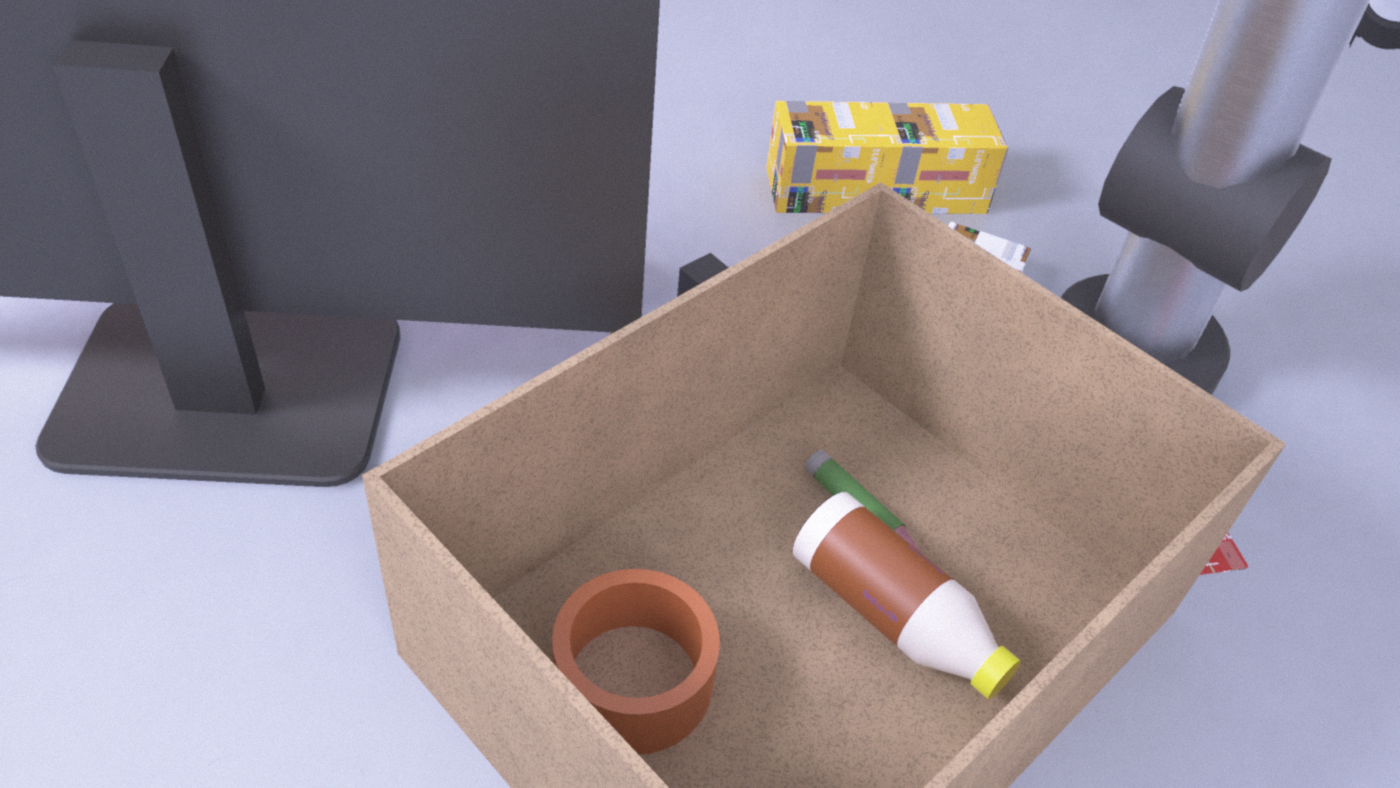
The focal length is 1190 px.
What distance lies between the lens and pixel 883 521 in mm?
792

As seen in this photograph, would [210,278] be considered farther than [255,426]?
No

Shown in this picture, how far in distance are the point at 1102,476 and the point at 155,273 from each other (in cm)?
60.9

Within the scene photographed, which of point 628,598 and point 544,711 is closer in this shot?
point 544,711

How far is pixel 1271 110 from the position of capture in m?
0.727

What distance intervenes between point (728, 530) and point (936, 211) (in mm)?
411

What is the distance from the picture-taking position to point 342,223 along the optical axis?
73.9 centimetres

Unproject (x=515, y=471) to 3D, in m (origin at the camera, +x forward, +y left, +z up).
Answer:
(0.682, 0.106, -0.044)

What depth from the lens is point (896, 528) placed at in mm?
789

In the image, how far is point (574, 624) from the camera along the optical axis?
0.692 metres

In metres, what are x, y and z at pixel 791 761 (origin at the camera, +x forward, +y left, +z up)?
(0.688, -0.053, -0.212)

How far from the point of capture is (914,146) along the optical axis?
1.007 meters

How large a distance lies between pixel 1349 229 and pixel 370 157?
0.884 meters

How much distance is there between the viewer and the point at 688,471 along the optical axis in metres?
0.832

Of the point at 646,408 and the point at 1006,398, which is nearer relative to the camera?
the point at 646,408

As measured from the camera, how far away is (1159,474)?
732 mm

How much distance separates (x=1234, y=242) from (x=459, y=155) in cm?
50.1
